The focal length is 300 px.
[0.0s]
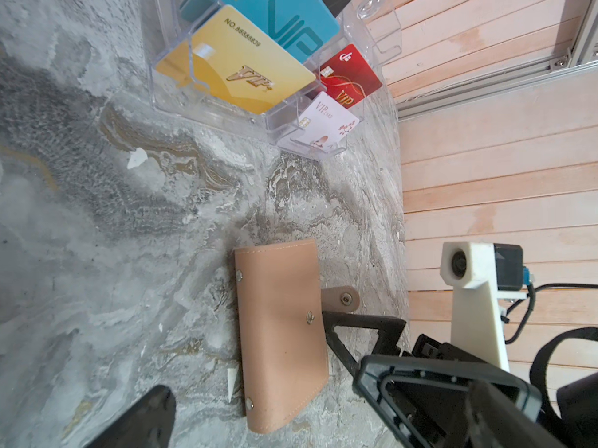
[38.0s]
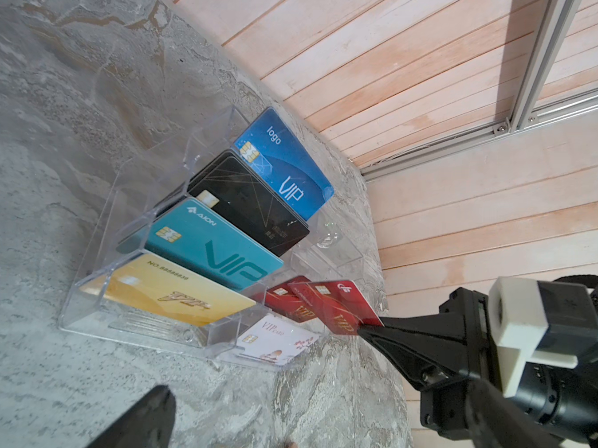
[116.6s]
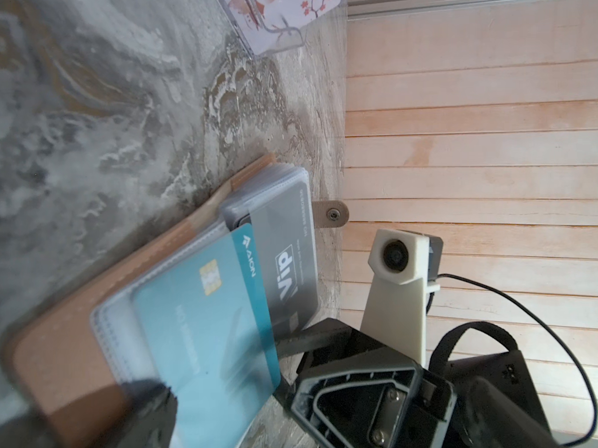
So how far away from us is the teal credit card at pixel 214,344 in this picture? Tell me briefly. About 116 mm from the camera.
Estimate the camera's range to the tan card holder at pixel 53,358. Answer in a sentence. It's roughly 73 mm from the lens.
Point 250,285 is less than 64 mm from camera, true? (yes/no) no
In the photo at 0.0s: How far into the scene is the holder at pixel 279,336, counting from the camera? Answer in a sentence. I'd estimate 188 mm.
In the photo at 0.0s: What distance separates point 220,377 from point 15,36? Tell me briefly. Roughly 174 mm in a straight line.
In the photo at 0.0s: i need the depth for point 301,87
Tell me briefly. About 214 mm from the camera.
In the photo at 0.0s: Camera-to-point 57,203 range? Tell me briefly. Roughly 123 mm from the viewpoint.
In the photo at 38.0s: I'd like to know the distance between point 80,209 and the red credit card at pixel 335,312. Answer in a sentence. That's roughly 186 mm.
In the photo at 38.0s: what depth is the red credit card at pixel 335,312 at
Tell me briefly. Depth: 247 mm.
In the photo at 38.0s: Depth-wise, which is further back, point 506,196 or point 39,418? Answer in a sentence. It's point 506,196.
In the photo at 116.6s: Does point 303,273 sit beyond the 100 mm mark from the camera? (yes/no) yes
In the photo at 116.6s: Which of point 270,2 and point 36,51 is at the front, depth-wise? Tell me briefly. Closer: point 36,51
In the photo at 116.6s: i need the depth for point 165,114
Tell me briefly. Close to 109 mm.
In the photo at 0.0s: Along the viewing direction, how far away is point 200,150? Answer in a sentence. It's about 187 mm away.
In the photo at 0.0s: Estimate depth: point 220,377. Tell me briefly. About 182 mm from the camera.
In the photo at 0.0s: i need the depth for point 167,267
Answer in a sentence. It's 160 mm away.
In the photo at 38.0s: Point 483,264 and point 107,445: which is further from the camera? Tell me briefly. Point 483,264, by depth.
